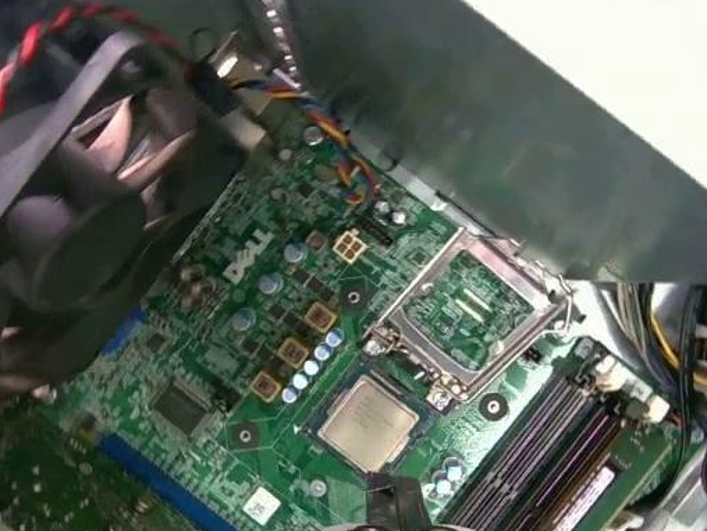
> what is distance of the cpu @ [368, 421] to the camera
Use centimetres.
22.8 cm, roughly.
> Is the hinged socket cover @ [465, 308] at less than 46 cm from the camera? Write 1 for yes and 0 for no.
1
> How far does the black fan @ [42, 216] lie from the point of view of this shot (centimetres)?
That's 12.1 cm.
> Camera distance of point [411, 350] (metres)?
That's 0.227 m.
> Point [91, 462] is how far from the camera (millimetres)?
Somewhere near 213 mm.
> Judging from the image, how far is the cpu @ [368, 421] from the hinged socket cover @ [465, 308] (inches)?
My estimate is 2.5 in.
